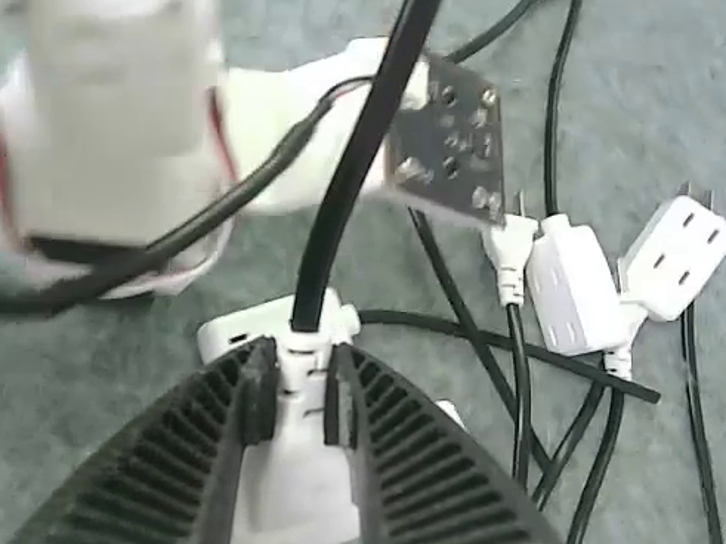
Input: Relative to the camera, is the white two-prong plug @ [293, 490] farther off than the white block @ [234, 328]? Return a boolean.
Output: False
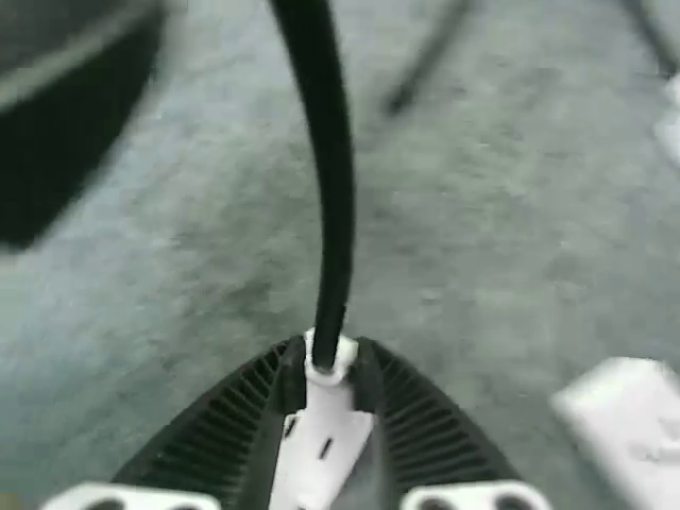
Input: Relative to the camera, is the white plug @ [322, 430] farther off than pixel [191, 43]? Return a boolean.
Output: False
